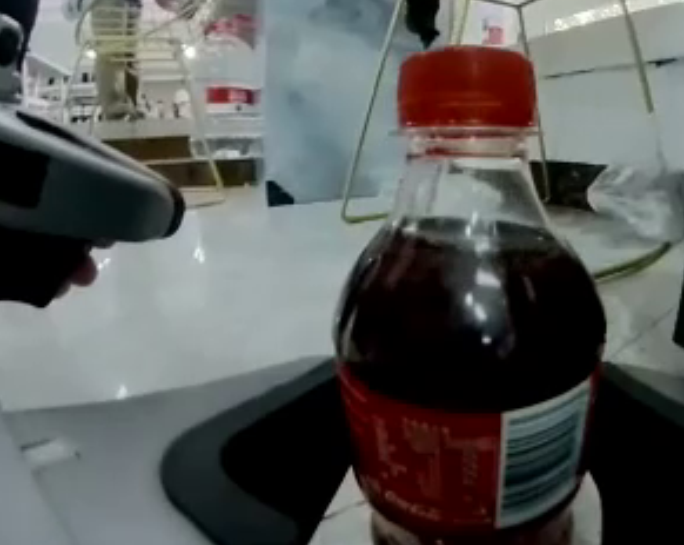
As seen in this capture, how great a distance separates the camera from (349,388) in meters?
0.076

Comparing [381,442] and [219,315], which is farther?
[219,315]

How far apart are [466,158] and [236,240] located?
0.551 meters

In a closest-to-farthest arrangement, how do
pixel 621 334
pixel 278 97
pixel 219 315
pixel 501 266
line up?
pixel 501 266 < pixel 621 334 < pixel 219 315 < pixel 278 97

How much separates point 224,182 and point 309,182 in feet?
1.873

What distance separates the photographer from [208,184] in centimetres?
125.9

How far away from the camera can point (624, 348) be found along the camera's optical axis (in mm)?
188

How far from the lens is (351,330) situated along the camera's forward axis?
73mm

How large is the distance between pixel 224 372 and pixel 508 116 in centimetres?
24.4

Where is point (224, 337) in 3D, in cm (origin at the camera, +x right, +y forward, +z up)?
(-9.3, 29.8, -5.1)

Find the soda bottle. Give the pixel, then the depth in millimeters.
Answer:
(466, 377), 56 millimeters

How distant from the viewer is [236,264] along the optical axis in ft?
1.542

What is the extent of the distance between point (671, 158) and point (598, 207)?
215 millimetres

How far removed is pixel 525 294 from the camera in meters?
0.056

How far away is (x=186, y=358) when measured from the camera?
0.273m

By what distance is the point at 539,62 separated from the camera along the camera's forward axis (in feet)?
1.943

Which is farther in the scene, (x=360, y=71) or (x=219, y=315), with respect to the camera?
(x=360, y=71)

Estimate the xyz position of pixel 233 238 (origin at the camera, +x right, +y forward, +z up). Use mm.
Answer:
(-174, 597, 51)
